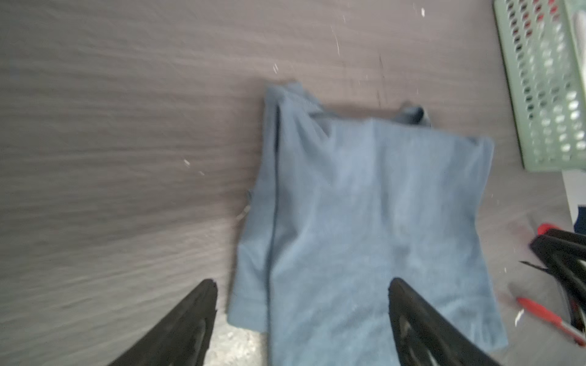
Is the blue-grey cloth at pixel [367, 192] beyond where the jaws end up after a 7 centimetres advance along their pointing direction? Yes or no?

yes

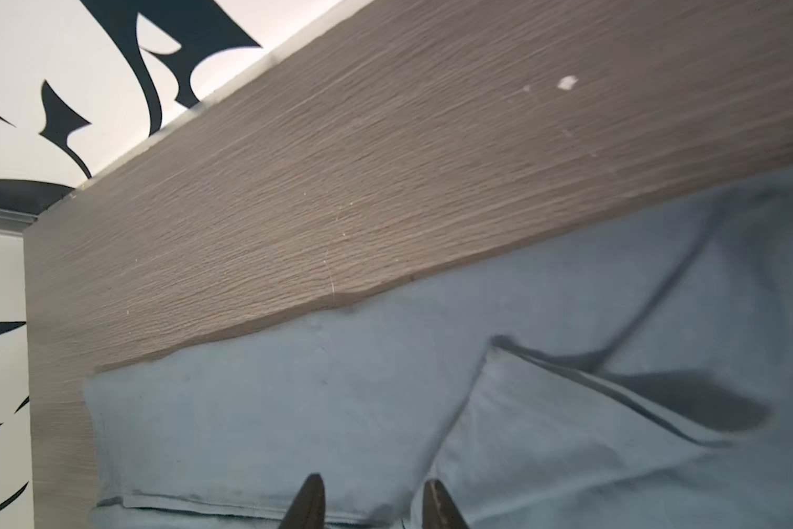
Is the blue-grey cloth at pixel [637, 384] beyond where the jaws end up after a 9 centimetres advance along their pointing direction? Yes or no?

no

